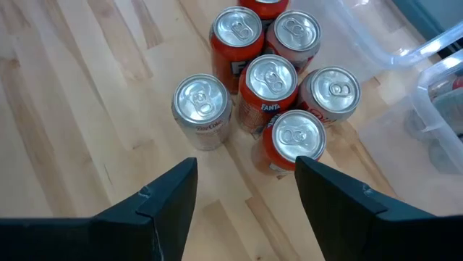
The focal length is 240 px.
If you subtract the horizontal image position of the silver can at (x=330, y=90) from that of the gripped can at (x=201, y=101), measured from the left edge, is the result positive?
no
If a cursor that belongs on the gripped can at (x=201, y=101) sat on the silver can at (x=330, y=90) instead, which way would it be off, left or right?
right
